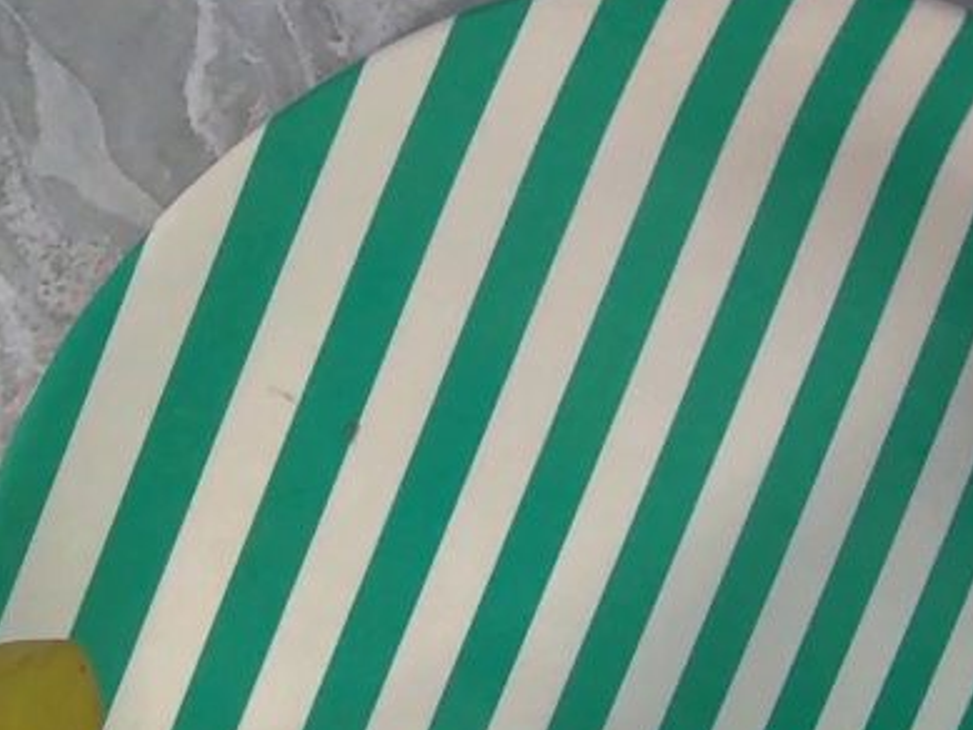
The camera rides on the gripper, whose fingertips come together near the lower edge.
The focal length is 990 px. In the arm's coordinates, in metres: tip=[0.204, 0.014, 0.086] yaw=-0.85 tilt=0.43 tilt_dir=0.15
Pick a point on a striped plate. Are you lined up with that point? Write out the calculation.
Striped plate: at (594, 488)
Spot straight below the gripper: (481, 507)
Offset right in the image ≈ 0.019 m
Offset up in the image ≈ 0.002 m
Image right, in the arm's axes = (cos(yaw), sin(yaw)) = (cos(-0.85), sin(-0.85)) = (0.660, -0.751)
Image up, in the arm's axes = (-sin(yaw), cos(yaw)) = (0.751, 0.660)
Move = offset right × image right + offset up × image up = 0.019 × (0.660, -0.751) + 0.002 × (0.751, 0.660) = (0.014, -0.013) m
Target = tip + move = (0.204, 0.014) + (0.014, -0.013) = (0.218, 0.001) m
Distance to move = √(0.014² + (-0.013)²) = 0.019 m
Lined up (within 0.02 m)? 0.019 < 0.02, so yes
